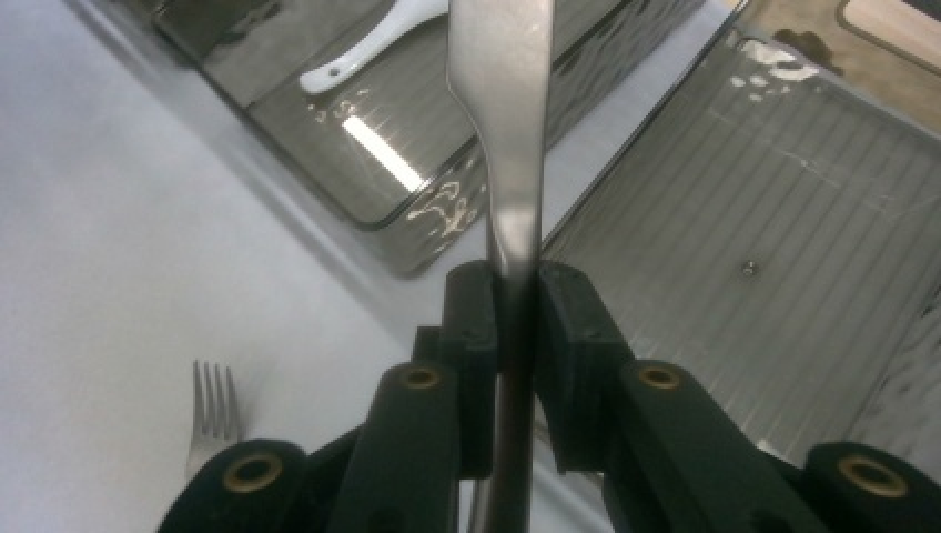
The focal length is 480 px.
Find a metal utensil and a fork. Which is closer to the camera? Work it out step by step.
Metal utensil: pixel (347, 67), depth: about 28.2 cm
Fork: pixel (216, 427), depth: about 23.2 cm
Compare the depths: 23.2 < 28.2
Answer: fork
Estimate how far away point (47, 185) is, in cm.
27.8
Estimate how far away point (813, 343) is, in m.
0.23
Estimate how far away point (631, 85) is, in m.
0.28
